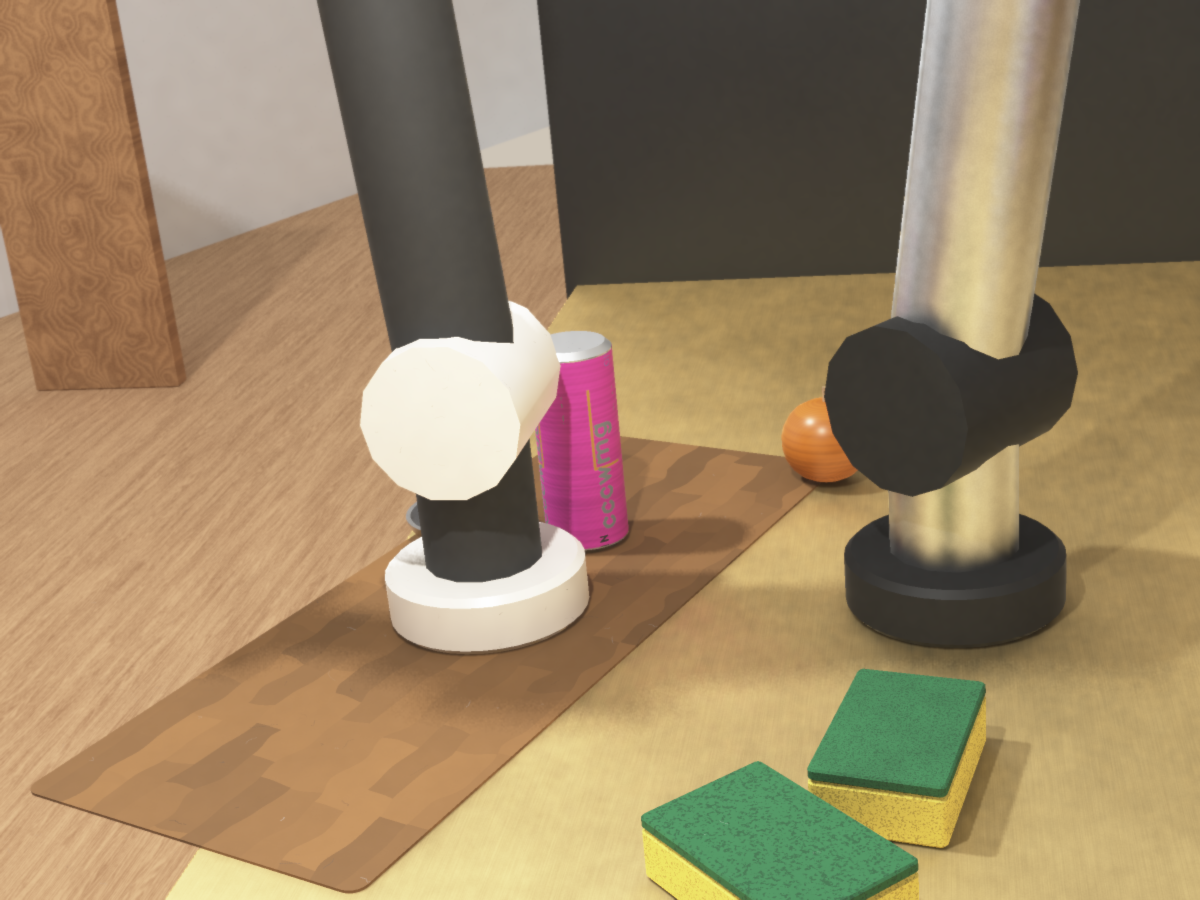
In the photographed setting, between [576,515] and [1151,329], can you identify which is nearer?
[576,515]

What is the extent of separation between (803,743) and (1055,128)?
1.084 feet

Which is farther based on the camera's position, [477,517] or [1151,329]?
[1151,329]

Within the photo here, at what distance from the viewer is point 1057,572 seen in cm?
93.1

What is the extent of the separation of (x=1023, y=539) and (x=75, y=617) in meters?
1.940

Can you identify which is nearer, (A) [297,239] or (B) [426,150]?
(B) [426,150]

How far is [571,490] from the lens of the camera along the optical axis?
41.81 inches

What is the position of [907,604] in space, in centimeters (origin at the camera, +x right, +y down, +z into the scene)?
(16.7, 8.4, 92.3)

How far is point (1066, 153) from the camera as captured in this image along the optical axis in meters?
1.555

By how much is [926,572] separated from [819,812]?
23.7cm

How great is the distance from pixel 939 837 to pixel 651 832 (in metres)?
0.129

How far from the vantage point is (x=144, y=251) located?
3.521m

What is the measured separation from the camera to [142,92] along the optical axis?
458.9 cm

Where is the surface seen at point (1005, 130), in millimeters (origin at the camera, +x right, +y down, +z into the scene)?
(197, -155, 827)

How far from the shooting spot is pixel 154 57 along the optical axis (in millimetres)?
4608

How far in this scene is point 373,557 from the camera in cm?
269.9

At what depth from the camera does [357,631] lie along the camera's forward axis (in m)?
1.007
